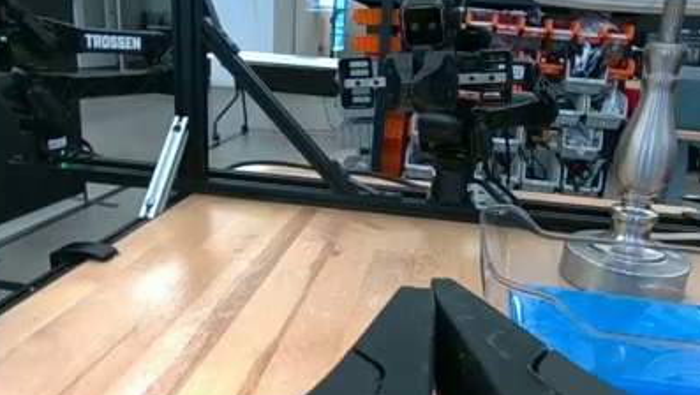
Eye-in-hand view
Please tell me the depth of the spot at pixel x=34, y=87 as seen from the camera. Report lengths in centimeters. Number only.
78.3
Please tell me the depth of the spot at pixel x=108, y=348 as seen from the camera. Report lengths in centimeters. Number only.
43.7
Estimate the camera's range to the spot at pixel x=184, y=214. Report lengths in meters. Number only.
0.724
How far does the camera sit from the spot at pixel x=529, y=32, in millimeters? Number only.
2052
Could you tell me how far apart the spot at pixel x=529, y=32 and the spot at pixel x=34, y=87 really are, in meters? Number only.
1.728
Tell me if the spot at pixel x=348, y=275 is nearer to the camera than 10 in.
nope
